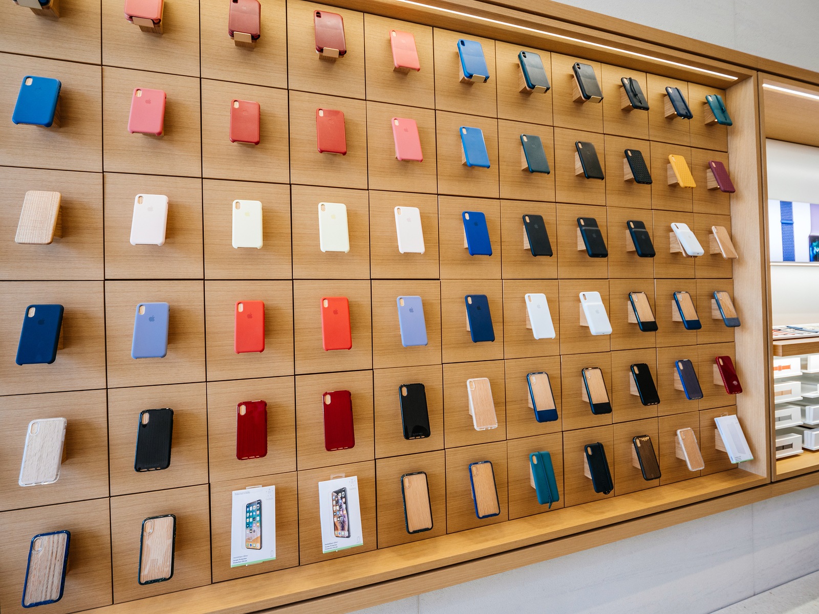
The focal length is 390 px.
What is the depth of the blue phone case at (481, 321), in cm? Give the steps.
Edge pixels: (474, 294), (483, 341)
Actual size ~ 20.7 cm
Size in the image = sqrt((483 - 474)**2 + (341 - 294)**2) = 48 px
Distance = focal length * actual size / size in the image = 390 * 20.7 / 48 = 168.2 cm
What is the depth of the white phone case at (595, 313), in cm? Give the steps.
Edge pixels: (595, 291), (595, 335)
Actual size ~ 20.9 cm
Size in the image = 335 - 291 = 44 px
Distance = focal length * actual size / size in the image = 390 * 20.9 / 44 = 185.2 cm
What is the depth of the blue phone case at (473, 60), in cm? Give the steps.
Edge pixels: (471, 40), (475, 82)
Actual size ~ 18.6 cm
Size in the image = sqrt((475 - 471)**2 + (82 - 40)**2) = 42 px
Distance = focal length * actual size / size in the image = 390 * 18.6 / 42 = 172.7 cm
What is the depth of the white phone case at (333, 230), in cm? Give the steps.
Edge pixels: (332, 202), (334, 251)
Actual size ~ 19.0 cm
Size in the image = sqrt((334 - 332)**2 + (251 - 202)**2) = 49 px
Distance = focal length * actual size / size in the image = 390 * 19.0 / 49 = 151.2 cm
